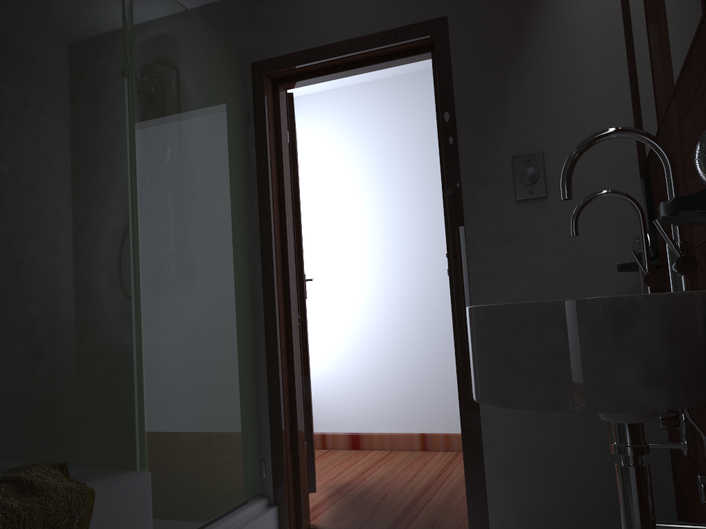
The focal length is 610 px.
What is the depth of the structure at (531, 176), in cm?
219.6
